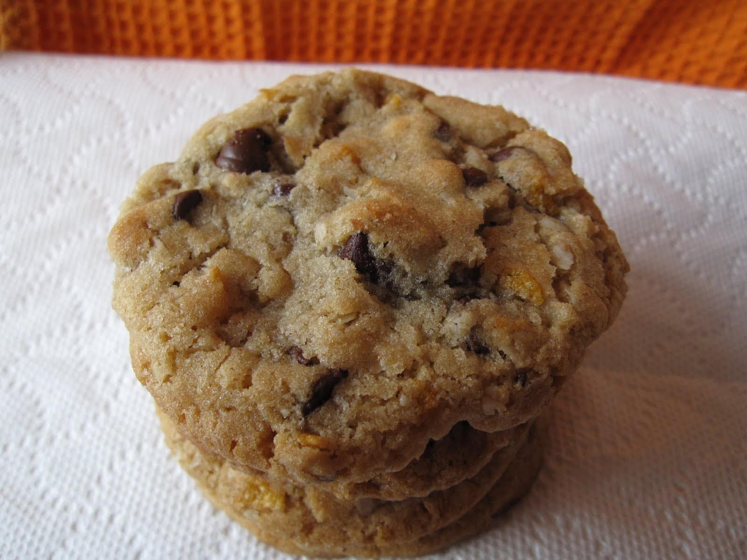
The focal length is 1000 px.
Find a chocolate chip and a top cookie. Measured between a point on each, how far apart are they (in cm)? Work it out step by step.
Chocolate chip: at (246, 151), depth ≈ 15.5 cm
Top cookie: at (358, 275), depth ≈ 13.9 cm
Offset across the image ≈ 2.6 cm
Depth offset = 15.5 - 13.9 = 1.6 cm
Straight-line distance = √(offset across the image² + depth offset²) = √(2.6² + 1.6²) = 3.1 cm
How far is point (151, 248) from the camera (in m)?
0.15
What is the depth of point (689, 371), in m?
0.18
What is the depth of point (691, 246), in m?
0.20
